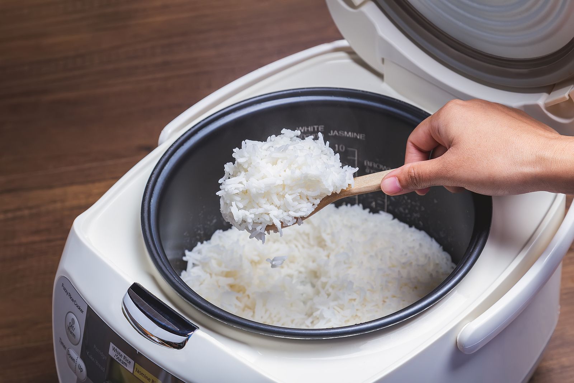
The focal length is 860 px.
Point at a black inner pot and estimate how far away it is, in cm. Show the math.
Location: (348, 136)
Edge pixels: (147, 185), (488, 197)
Size in pixels = √((488 − 147)² + (197 − 185)²) = 341 px
Physical size ≈ 23.0 cm
Distance from the camera = focal length × physical size / size in pixels = 860 × 23.0 / 341 = 58.0 cm
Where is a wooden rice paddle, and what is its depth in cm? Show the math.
Location: (349, 192)
Edge pixels: (267, 230), (394, 169)
Size in pixels = √((394 − 267)² + (230 − 169)²) = 141 px
Physical size ≈ 8.7 cm
Distance from the camera = focal length × physical size / size in pixels = 860 × 8.7 / 141 = 53.1 cm
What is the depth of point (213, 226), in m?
0.622
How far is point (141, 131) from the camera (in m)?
0.799
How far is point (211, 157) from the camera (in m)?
0.578
